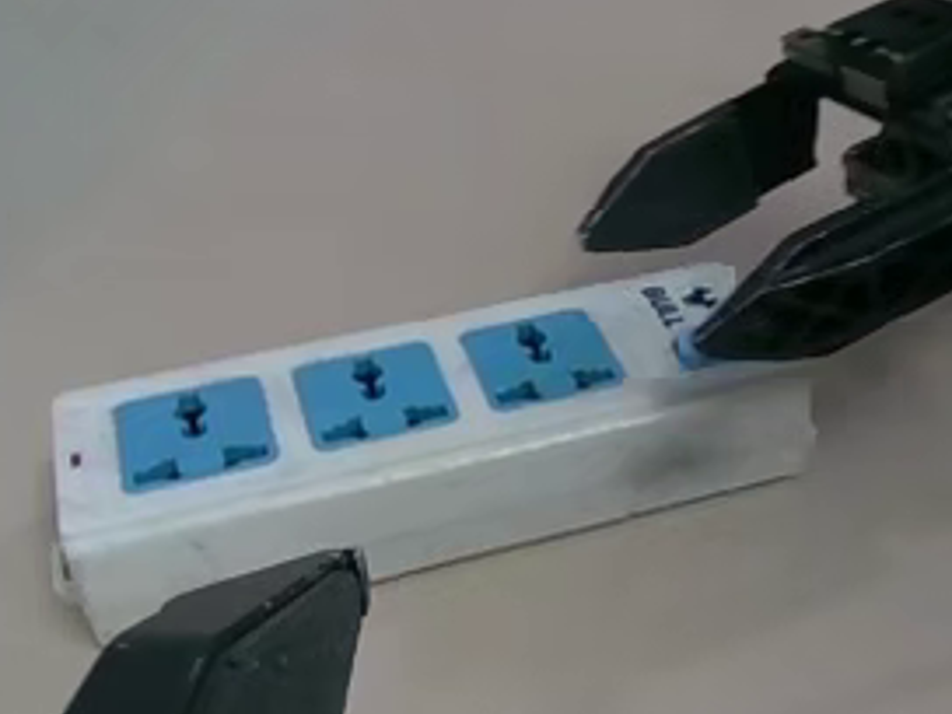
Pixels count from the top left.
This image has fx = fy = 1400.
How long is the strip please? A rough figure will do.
Probably 0.17 metres.
